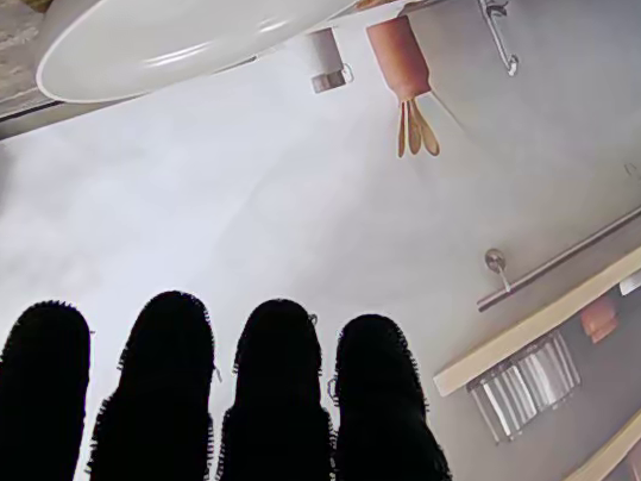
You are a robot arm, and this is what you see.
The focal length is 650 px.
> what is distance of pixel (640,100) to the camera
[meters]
1.045 m
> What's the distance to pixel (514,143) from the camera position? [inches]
36.1 in
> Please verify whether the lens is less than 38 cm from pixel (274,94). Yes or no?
no
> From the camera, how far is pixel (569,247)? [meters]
0.932 m
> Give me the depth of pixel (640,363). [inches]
37.8 in
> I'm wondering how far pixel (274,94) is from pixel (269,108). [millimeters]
19 mm
